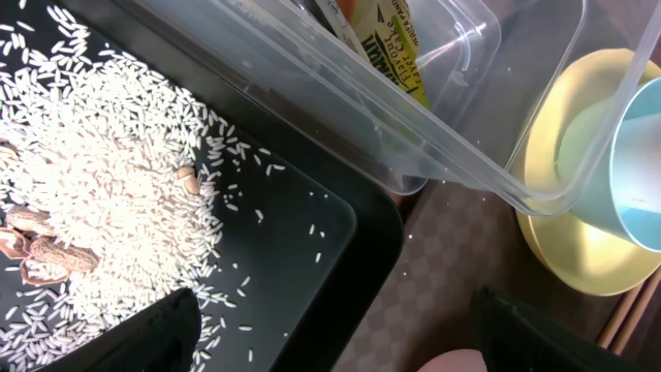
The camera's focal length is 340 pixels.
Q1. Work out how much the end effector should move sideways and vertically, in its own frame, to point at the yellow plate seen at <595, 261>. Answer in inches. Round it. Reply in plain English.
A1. The in-plane displacement from the gripper axis to the yellow plate seen at <595, 261> amounts to 8 in right and 4 in down.

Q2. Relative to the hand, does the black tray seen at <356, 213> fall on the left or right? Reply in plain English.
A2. Measured against the claw, the black tray seen at <356, 213> lies right.

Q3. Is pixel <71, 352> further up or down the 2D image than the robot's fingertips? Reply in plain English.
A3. In the 2D image, pixel <71, 352> appears further down.

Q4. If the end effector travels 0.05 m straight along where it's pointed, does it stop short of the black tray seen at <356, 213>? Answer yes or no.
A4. yes

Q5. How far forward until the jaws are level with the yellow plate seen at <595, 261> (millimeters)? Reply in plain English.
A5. Along the tool axis, the yellow plate seen at <595, 261> sits beyond the tool tip by 144 mm.

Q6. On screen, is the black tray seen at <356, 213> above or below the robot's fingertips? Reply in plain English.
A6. In the 2D image, the black tray seen at <356, 213> is above the robot's fingertips.

